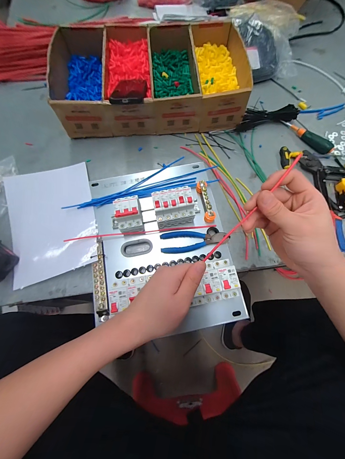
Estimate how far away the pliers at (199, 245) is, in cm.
45.1
